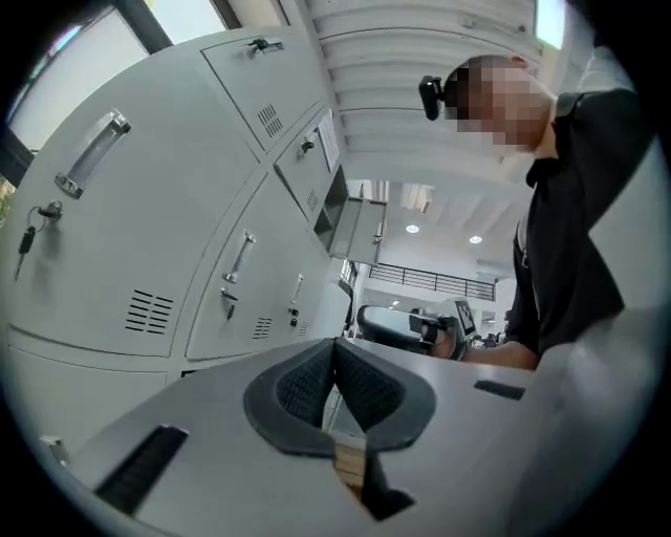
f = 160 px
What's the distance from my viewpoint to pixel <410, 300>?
571.4 cm
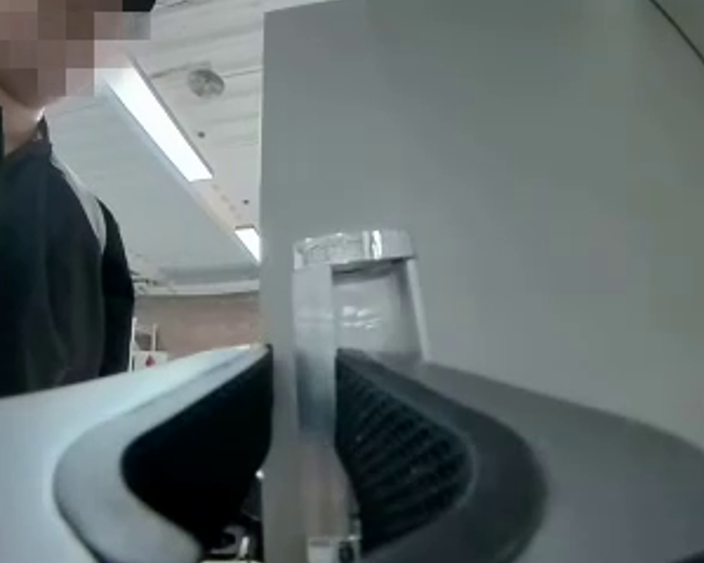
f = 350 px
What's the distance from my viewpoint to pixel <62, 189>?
29.1 cm
